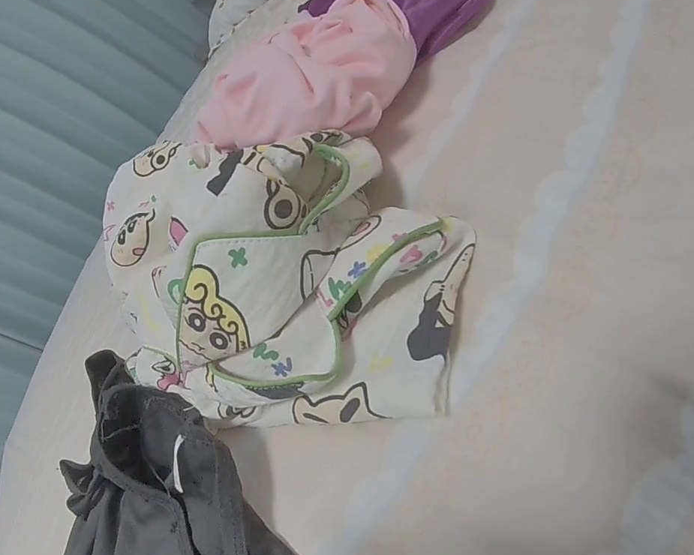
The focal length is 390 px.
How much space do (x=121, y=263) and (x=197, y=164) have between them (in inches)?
3.67

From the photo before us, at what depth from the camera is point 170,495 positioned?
183 mm

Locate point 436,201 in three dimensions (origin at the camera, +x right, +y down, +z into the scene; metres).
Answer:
(0.042, -0.036, 0.190)

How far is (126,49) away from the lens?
4.264 feet

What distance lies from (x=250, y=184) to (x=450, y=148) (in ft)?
0.355

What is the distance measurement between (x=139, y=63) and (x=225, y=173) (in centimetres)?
158.4

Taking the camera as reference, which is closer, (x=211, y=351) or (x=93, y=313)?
(x=211, y=351)

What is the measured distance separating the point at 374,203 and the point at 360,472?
0.140 metres

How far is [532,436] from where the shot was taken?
0.108 meters

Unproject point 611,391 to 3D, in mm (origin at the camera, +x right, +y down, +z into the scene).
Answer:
(78, 28, 102)

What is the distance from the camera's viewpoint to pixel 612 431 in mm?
96

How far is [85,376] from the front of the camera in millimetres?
457

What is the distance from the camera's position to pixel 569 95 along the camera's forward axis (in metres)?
0.172

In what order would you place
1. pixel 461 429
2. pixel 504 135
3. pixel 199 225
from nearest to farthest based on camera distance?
pixel 461 429 → pixel 199 225 → pixel 504 135

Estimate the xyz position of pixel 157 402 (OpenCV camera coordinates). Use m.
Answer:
(-0.107, 0.067, 0.195)

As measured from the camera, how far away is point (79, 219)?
1306 mm

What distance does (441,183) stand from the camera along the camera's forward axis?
0.194 m

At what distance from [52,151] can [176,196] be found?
4.825 feet

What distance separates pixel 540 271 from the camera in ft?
0.454

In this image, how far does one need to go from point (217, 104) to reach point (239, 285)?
4.63 inches

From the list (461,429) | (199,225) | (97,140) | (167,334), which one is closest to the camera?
(461,429)

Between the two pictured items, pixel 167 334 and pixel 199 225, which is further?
pixel 167 334

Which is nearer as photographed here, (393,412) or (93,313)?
(393,412)
